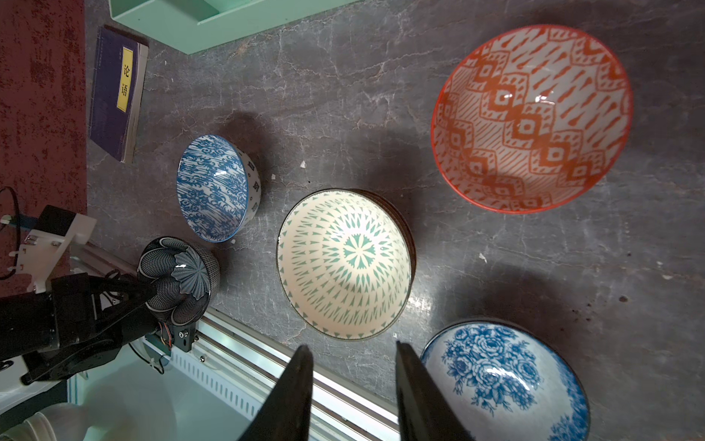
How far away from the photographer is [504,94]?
211 mm

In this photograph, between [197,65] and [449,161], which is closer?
[449,161]

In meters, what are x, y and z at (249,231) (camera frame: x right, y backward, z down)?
(-0.144, -0.352, 0.014)

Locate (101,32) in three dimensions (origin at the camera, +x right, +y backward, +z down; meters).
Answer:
(-0.427, -0.417, -0.297)

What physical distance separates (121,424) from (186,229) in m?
0.485

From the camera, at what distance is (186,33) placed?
0.308 meters

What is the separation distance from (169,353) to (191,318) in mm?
183

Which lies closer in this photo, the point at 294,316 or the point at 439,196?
the point at 439,196

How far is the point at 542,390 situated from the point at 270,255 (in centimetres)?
31.5

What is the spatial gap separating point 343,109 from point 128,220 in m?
0.460

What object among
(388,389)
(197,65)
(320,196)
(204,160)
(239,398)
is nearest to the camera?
(320,196)

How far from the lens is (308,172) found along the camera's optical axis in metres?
0.308

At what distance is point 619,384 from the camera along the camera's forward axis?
21.9 centimetres

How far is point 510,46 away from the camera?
0.586 feet

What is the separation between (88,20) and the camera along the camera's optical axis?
442mm

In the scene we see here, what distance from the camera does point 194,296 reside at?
1.212 ft

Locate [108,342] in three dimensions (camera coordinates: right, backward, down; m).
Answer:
(-0.336, -0.346, 0.156)

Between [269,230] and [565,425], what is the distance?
33.8 centimetres

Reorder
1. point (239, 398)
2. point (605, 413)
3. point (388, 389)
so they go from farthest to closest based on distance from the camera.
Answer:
1. point (239, 398)
2. point (388, 389)
3. point (605, 413)

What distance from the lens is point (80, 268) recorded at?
55.2 cm

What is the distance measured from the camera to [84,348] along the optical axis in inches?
12.66

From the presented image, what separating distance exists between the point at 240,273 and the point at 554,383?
37.0cm

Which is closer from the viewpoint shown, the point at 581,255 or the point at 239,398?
the point at 581,255
